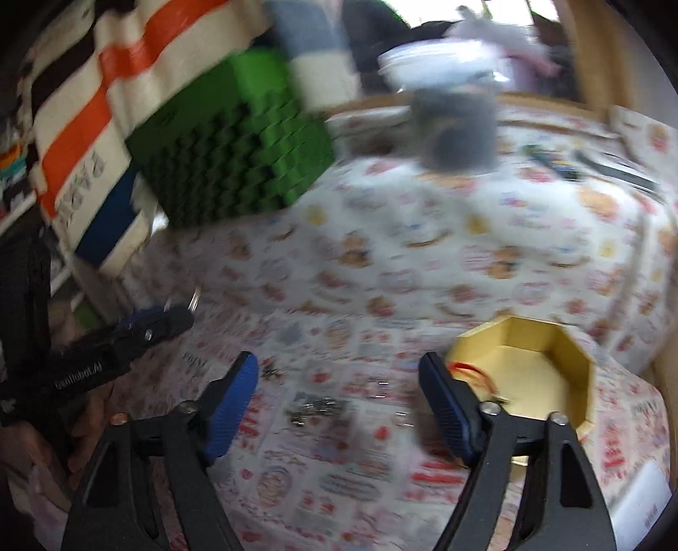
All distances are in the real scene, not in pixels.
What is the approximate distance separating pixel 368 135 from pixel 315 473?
32.7 cm

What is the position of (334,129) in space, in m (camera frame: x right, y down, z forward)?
(-0.005, -0.180, 0.261)

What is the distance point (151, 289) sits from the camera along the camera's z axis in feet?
1.344

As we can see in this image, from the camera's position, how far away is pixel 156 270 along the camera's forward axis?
366 millimetres

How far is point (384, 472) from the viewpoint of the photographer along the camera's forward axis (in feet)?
0.497

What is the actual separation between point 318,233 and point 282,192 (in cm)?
5.4

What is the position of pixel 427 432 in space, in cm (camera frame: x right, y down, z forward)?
(6.8, 11.2, 16.8)

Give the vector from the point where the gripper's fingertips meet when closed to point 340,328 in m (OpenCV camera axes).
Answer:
(0.000, 0.009, 0.145)

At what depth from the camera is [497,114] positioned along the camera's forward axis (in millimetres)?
139

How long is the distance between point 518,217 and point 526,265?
5.1cm

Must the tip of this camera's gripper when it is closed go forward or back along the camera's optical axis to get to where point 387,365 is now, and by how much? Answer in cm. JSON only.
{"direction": "forward", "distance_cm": 9.7}

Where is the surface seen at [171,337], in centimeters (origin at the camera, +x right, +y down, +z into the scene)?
(-11.2, 3.5, 14.6)

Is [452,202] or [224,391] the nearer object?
[224,391]

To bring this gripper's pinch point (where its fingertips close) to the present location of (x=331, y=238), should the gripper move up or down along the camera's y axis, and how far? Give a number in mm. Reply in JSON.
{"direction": "up", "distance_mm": 78}

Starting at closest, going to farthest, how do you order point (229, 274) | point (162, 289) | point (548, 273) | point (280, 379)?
point (548, 273), point (280, 379), point (229, 274), point (162, 289)

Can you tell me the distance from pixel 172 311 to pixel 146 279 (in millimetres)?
359

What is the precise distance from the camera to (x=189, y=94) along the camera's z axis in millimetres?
135

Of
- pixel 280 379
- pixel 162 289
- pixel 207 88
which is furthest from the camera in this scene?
pixel 162 289

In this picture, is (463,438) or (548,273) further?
(548,273)

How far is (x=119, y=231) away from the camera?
0.929ft

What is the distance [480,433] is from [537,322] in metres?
0.159

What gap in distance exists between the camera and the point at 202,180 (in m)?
0.195

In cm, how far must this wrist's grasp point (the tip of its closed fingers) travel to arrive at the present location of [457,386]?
6.2

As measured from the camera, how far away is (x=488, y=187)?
15.3 centimetres

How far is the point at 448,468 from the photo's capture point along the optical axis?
0.458ft

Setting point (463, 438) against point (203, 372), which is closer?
point (463, 438)

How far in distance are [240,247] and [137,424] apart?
23.5 centimetres
